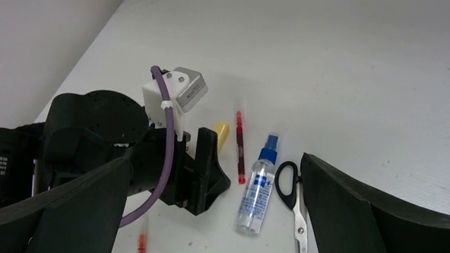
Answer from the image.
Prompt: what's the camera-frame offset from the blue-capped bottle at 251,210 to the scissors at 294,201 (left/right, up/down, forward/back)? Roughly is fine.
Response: Right by 52 millimeters, up by 9 millimeters, forward by 6 millimeters

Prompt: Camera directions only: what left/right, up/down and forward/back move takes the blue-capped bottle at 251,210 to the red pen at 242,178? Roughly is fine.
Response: Left by 9 millimeters, up by 30 millimeters, forward by 51 millimeters

